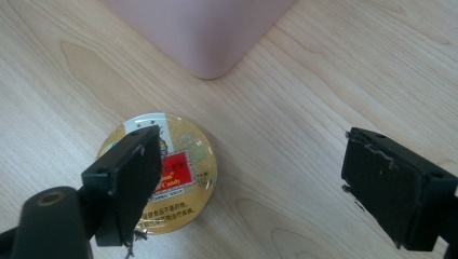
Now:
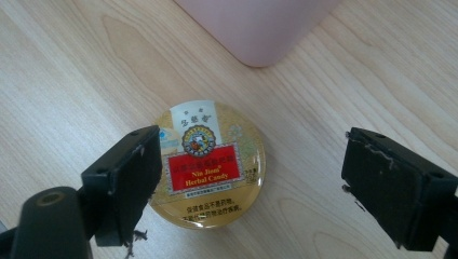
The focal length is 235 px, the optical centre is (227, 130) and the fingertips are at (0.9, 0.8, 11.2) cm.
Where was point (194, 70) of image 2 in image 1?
[150, 86]
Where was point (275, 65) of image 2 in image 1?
[226, 75]
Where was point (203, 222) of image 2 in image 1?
[159, 227]
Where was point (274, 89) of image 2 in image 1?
[227, 97]
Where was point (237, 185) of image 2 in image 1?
[189, 189]
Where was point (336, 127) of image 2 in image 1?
[286, 129]
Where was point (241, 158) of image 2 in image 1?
[192, 163]
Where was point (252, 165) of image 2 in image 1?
[202, 169]
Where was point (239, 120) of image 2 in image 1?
[189, 128]
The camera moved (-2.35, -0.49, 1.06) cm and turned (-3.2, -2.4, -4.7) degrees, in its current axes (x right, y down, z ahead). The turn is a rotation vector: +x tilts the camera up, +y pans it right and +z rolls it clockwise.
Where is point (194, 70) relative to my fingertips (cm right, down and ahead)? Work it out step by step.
Match in image 1: (150, 86)
Lens distortion: small
With the camera's turn undone = (150, 86) rotated by (3.2, 2.4, 4.7) degrees = (164, 67)
Shift in x = 164 − 194 = -30 px
Pixels from centre = 164 − 227 = -63 px
Depth = (focal length × move right − pixels from centre × move ahead) ÷ shift = (235 × (-2.35) − (-63) × 1.06) ÷ (-30) = (-552.25 − (-66.78)) ÷ (-30) = -485.47 ÷ (-30) = 16.2 cm
Right of the camera = (x − centre x) × depth ÷ focal length = (194 − 227) × 16.2 ÷ 235 = -2.3 cm
Down from the camera = (y − centre y) × depth ÷ focal length = (70 − 130) × 16.2 ÷ 235 = -4.1 cm
Offset = (right, down, depth) − fingertips = (-2.3, -4.1, 16.2) − (0.9, 0.8, 11.2) = (-3.2, -4.9, 5.0) cm
Between the fingers? no
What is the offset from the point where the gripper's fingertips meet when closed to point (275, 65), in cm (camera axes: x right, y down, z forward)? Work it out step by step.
Match in image 1: (226, 75)
Lens distortion: small
With the camera's turn undone = (226, 75) rotated by (3.2, 2.4, 4.7) degrees = (241, 61)
Shift in x = 241 − 275 = -34 px
Pixels from centre = 241 − 227 = 14 px
Depth = (focal length × move right − pixels from centre × move ahead) ÷ shift = (235 × (-2.35) − 14 × 1.06) ÷ (-34) = (-552.25 − 14.84) ÷ (-34) = -567.09 ÷ (-34) = 16.7 cm
Right of the camera = (x − centre x) × depth ÷ focal length = (275 − 227) × 16.7 ÷ 235 = 3.4 cm
Down from the camera = (y − centre y) × depth ÷ focal length = (65 − 130) × 16.7 ÷ 235 = -4.6 cm
Offset = (right, down, depth) − fingertips = (3.4, -4.6, 16.7) − (0.9, 0.8, 11.2) = (2.5, -5.4, 5.5) cm
Between the fingers? no
